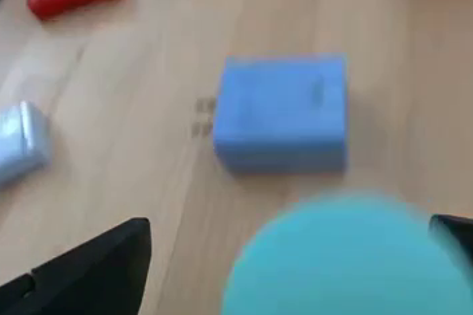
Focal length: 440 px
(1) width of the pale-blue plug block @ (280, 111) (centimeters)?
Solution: About 5.5 centimeters
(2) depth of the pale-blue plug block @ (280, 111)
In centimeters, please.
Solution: About 18.1 centimeters
